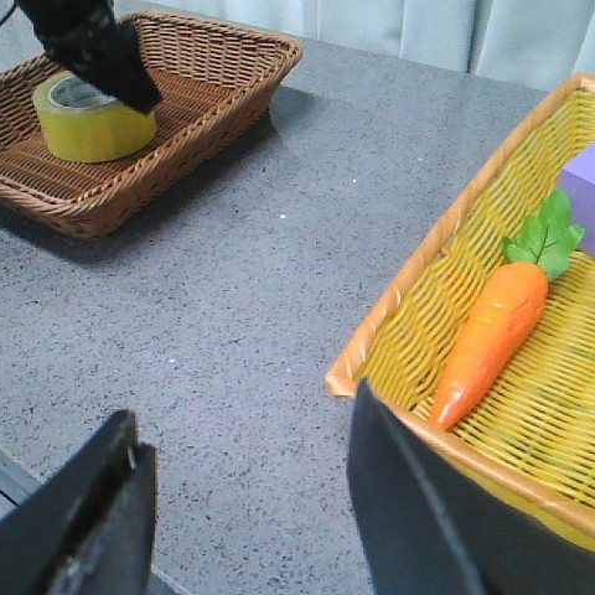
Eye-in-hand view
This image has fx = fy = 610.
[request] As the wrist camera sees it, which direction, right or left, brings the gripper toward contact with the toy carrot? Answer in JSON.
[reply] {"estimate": "right"}
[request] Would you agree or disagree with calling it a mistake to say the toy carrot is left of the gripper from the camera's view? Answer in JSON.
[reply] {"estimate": "agree"}
